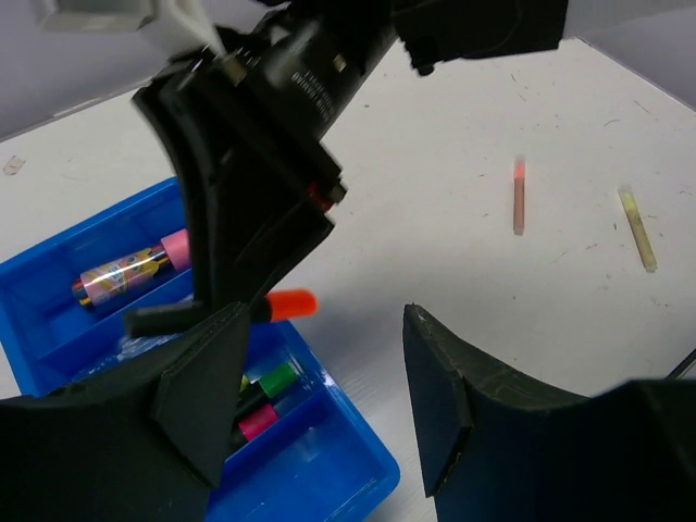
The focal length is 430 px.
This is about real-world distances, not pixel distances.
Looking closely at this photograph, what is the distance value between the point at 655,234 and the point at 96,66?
2.513 ft

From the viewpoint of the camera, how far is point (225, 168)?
190mm

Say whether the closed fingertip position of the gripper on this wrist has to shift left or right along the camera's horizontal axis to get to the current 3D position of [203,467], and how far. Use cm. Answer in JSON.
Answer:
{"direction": "left", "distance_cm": 2.8}

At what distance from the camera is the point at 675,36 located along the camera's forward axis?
63.9 centimetres

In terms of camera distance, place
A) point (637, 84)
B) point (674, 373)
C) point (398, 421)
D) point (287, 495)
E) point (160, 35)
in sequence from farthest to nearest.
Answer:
point (637, 84) > point (674, 373) > point (398, 421) > point (287, 495) > point (160, 35)

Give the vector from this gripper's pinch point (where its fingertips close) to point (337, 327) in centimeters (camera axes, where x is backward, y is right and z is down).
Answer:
(-29.3, 0.3, 4.8)

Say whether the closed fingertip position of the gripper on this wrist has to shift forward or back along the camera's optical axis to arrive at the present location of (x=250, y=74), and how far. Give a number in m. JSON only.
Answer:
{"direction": "forward", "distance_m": 0.028}

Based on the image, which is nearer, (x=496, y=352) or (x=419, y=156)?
(x=496, y=352)

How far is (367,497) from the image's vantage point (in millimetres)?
295

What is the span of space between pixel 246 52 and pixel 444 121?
43.9cm

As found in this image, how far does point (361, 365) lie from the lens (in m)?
0.423

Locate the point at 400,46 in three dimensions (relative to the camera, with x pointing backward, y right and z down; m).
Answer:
(-0.671, 0.096, -0.346)

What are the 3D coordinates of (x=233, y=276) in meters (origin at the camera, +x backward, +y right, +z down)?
(-0.217, -0.054, 0.006)

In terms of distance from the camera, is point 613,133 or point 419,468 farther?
point 613,133

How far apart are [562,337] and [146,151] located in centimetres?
54.6

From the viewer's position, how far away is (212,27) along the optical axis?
7.09 inches

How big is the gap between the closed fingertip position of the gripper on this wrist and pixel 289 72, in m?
0.121

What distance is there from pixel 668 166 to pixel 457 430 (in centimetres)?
65.6

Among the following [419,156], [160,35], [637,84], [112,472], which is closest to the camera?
[112,472]

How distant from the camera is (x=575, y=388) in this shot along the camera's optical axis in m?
0.416

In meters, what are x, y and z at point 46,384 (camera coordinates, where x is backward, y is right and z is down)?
(-0.346, -0.241, 0.098)

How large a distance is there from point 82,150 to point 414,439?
1.763 feet

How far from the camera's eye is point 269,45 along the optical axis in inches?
8.17

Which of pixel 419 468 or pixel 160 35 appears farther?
pixel 419 468

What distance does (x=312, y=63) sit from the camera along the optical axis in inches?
8.11

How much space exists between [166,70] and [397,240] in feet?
1.107

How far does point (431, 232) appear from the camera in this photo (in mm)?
501
